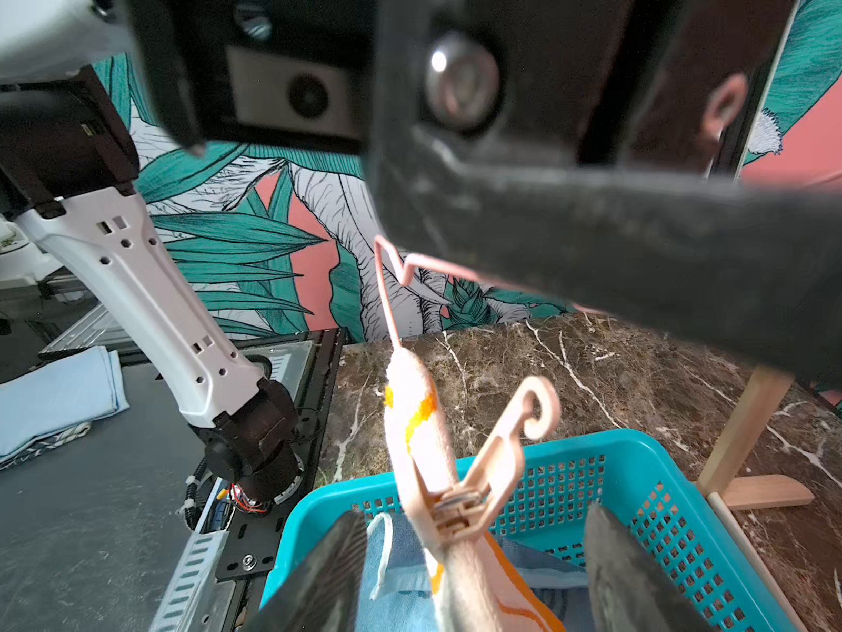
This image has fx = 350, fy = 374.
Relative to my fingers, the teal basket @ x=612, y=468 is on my right.
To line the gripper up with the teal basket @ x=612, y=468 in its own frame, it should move 143 mm to the right and 194 mm down.
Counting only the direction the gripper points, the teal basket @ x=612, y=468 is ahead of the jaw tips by 199 mm.
